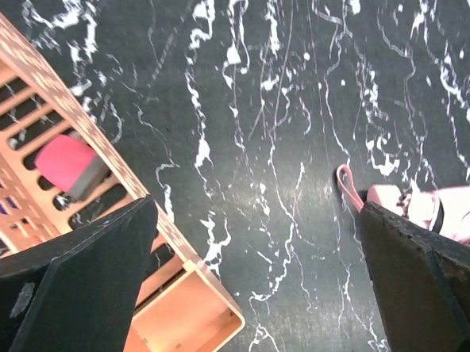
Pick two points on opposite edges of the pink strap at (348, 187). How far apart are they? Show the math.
Real size: about 4.8 cm
Endpoints: (340, 166), (357, 210)
Apparent size = sqrt((357 - 340)^2 + (210 - 166)^2) = 47 px
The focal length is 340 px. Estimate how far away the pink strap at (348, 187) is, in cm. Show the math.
Distance = focal length * real size / apparent size = 340 * 4.8 / 47 = 34.7 cm
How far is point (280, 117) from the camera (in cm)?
35.7
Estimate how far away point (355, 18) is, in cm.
39.3
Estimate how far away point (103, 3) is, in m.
0.357
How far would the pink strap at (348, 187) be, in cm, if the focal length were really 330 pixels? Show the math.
Distance = focal length * real size / apparent size = 330 * 4.8 / 47 = 33.7 cm
